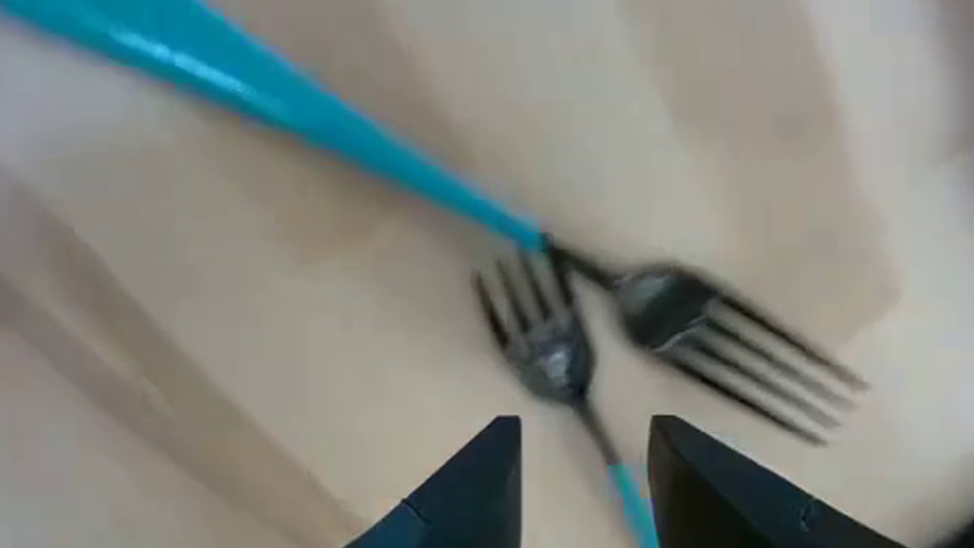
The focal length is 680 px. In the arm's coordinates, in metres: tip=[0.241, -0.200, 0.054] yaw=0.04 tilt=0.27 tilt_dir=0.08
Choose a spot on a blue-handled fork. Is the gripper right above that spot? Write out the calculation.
Blue-handled fork: at (117, 9)
Going straight down, the gripper lands at: (511, 323)
Offset right in the picture ~ -0.073 m
Offset up in the picture ~ 0.068 m
Picture right, in the arm's axes = (cos(yaw), sin(yaw)) = (cos(0.04), sin(0.04)) = (0.999, 0.040)
Picture up, in the arm's axes = (-sin(yaw), cos(yaw)) = (-0.040, 0.999)
Move = offset right * picture right + offset up * picture up = -0.073 * (0.999, 0.040) + 0.068 * (-0.040, 0.999) = (-0.076, 0.065) m
New position = tip + move = (0.241, -0.200) + (-0.076, 0.065) = (0.165, -0.135) m
Distance to move = sqrt((-0.076)**2 + 0.065**2) = 0.100 m
Lined up (within 0.02 m)? 0.100 >= 0.02, so no
